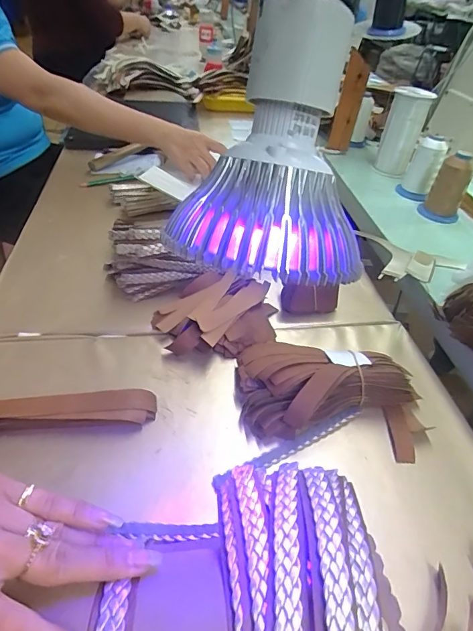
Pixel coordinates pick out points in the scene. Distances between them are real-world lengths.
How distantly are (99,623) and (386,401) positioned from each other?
1.064 ft

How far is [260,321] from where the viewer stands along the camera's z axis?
49.2 cm

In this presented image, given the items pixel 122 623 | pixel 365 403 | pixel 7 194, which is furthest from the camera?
pixel 7 194

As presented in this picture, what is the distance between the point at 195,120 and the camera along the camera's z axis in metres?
1.01

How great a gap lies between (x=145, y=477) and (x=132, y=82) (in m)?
1.08

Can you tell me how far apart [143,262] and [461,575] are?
0.44 m

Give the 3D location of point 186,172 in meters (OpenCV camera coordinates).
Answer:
(-0.095, -0.273, 0.779)

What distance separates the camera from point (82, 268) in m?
0.58

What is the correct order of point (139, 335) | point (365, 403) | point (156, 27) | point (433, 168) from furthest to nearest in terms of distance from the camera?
point (156, 27), point (433, 168), point (139, 335), point (365, 403)

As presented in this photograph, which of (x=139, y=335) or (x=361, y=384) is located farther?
(x=139, y=335)

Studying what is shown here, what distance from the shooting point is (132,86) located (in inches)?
43.38

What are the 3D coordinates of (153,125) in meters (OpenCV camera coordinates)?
(-0.147, -0.337, 0.724)

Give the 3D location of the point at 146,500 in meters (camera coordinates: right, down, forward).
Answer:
(-0.075, 0.153, 0.338)

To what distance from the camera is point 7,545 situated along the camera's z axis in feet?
0.61

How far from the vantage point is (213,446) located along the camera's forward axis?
1.251ft

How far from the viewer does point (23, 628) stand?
0.16 m

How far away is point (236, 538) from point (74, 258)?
484 mm

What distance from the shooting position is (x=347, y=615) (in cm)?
18.0

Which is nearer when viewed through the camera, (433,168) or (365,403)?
(365,403)

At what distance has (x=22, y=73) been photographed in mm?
698

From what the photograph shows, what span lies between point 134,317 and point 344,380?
0.27 metres

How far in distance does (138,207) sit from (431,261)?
1.498ft

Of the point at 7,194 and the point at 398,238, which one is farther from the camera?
the point at 7,194
